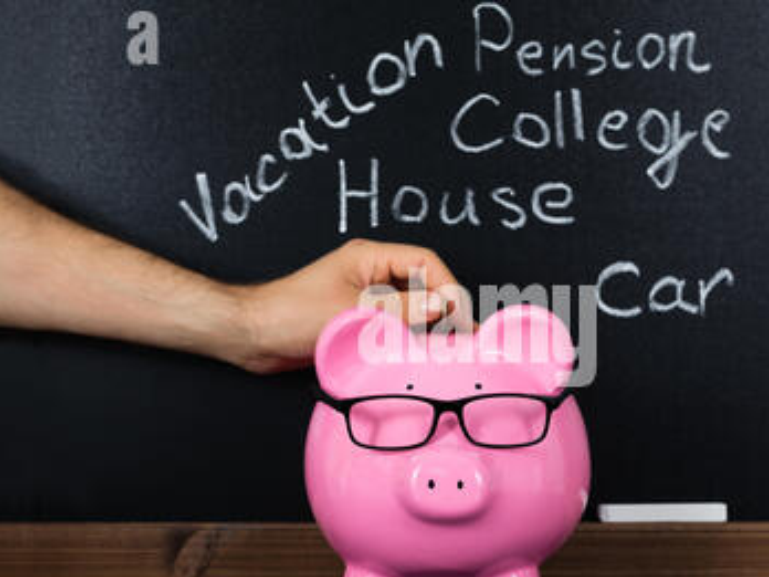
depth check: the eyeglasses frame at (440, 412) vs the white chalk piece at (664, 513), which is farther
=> white chalk piece
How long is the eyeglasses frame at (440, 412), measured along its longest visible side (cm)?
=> 13.2
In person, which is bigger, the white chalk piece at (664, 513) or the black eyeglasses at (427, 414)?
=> black eyeglasses
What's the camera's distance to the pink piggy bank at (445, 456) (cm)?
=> 95.7
